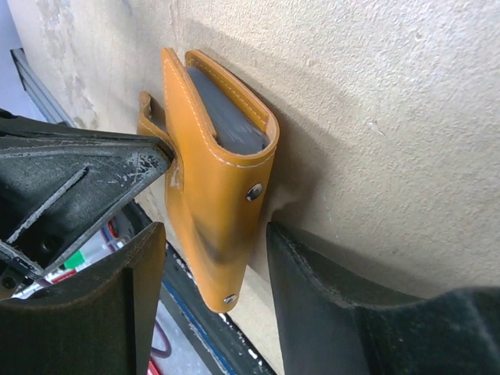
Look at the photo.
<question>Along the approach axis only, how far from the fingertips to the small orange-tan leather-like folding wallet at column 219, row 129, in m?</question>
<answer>Around 0.009 m forward.</answer>
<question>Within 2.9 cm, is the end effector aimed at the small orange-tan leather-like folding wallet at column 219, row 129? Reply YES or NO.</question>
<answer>NO</answer>
